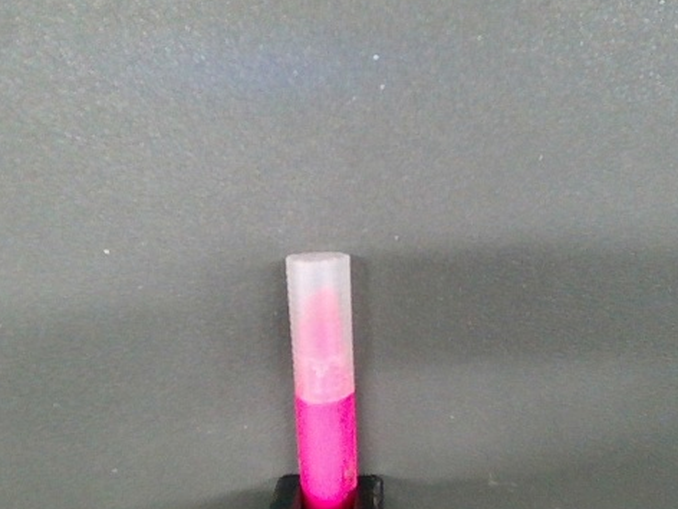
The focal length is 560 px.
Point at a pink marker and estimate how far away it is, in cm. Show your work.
Location: (319, 275)
Endpoints: (299, 458), (355, 456)
Apparent span = √((355 − 299)² + (458 − 456)²) = 56 px
True span ≈ 1.4 cm
Distance from the camera = focal length × true span ÷ apparent span = 560 × 1.4 ÷ 56 = 14.0 cm
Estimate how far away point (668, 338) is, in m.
0.147
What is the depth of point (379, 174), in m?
0.135
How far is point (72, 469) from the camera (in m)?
0.155
